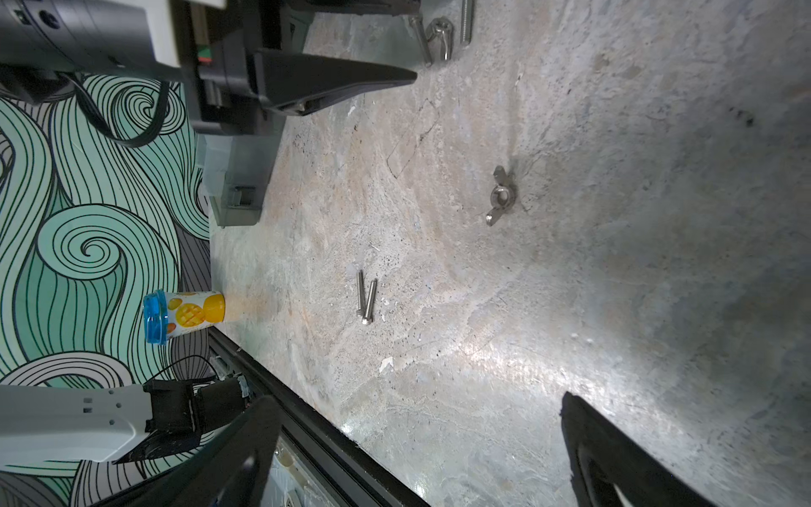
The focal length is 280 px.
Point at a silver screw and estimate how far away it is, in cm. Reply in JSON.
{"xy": [373, 289], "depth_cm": 23.2}
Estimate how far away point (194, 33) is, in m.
0.123
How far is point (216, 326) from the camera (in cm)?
64.8
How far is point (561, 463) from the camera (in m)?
0.140
